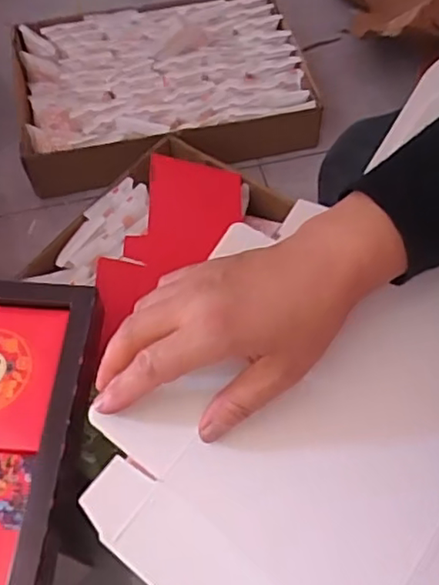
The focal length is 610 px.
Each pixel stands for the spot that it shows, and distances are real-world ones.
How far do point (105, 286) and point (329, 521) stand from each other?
0.425 m

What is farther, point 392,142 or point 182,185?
point 182,185

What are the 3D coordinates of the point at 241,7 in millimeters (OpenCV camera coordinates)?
(38, -502, 1038)

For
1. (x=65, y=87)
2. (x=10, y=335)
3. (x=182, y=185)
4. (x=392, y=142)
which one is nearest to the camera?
(x=392, y=142)

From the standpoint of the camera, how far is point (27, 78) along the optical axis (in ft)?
3.253

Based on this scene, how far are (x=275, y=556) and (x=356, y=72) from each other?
3.138ft

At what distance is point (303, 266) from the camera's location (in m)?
0.314

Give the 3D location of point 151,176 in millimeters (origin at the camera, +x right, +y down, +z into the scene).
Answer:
(-93, -158, 819)

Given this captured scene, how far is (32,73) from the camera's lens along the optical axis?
995 millimetres

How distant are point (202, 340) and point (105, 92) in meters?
0.749

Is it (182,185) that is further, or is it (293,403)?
(182,185)

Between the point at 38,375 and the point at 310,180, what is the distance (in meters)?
0.586

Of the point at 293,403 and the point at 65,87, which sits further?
the point at 65,87

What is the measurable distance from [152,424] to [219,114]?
0.676 meters

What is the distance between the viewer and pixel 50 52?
99.0cm

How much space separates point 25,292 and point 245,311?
335mm

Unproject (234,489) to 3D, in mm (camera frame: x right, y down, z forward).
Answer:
(8, 105, 339)

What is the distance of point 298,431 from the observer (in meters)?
0.349

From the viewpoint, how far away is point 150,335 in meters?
0.331

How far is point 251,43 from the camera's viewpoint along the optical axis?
3.294ft

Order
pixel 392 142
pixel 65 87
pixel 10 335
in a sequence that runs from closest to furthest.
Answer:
pixel 392 142 < pixel 10 335 < pixel 65 87

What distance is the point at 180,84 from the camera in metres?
0.952

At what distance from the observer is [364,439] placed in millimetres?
349
